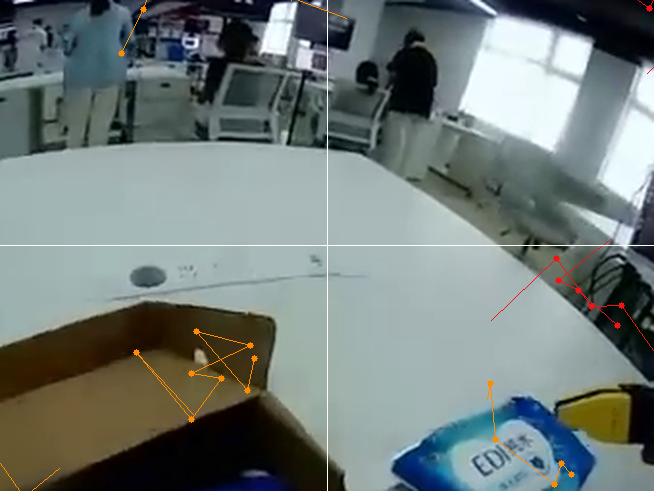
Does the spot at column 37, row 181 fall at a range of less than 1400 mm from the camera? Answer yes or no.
Yes.

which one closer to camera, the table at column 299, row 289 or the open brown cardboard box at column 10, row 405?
The open brown cardboard box.

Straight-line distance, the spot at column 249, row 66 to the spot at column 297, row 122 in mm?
1428 mm.

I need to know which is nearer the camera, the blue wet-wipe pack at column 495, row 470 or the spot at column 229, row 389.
The spot at column 229, row 389.

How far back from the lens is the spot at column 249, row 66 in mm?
2280 mm.

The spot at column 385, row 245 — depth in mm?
629 mm.

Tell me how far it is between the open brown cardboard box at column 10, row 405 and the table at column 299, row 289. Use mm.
318 mm.

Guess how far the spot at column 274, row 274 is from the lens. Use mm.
469 mm.

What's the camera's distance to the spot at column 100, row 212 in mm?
522 mm.

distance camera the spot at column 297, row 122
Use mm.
3696 mm.

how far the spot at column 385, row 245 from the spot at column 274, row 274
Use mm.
224 mm.

